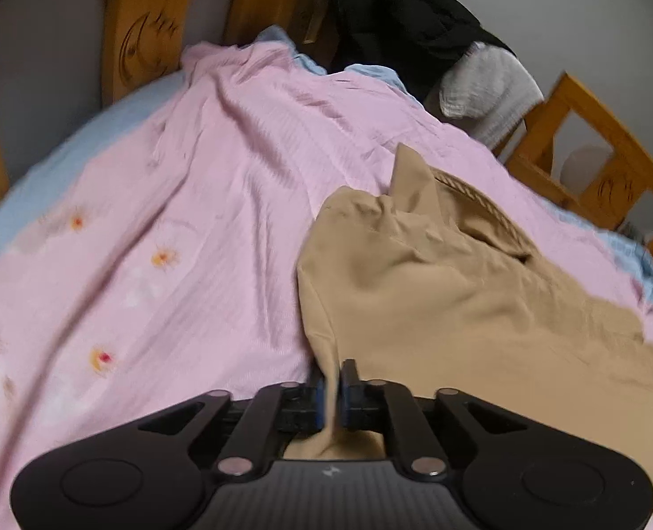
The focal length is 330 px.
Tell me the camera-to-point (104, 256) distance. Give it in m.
Maybe 0.162 m.

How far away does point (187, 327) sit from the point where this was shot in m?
0.155 m, roughly.

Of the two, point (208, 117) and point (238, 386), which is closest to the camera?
It looks like point (238, 386) is nearer.

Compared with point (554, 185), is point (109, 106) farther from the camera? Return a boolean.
False

